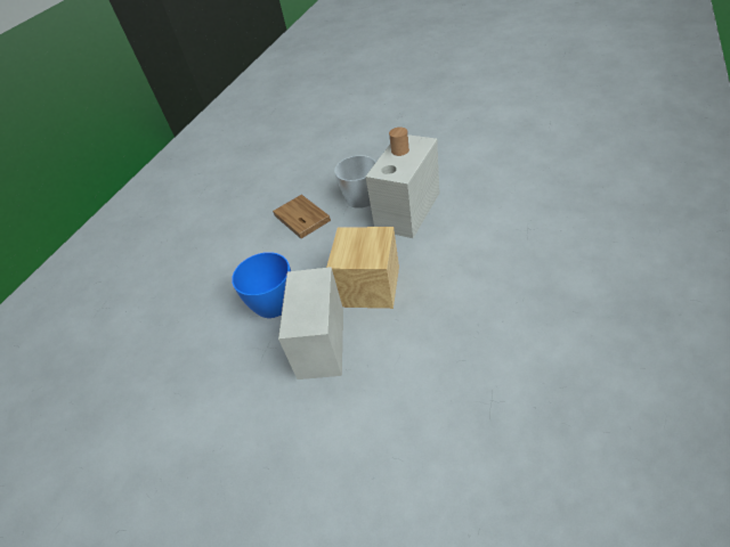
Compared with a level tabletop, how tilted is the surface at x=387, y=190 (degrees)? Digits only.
90
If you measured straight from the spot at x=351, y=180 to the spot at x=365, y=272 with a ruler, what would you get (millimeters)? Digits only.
156
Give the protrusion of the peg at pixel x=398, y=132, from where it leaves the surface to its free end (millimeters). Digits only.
23
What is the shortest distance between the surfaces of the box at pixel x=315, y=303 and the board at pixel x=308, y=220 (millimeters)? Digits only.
116
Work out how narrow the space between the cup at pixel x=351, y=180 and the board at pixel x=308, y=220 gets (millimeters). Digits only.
31
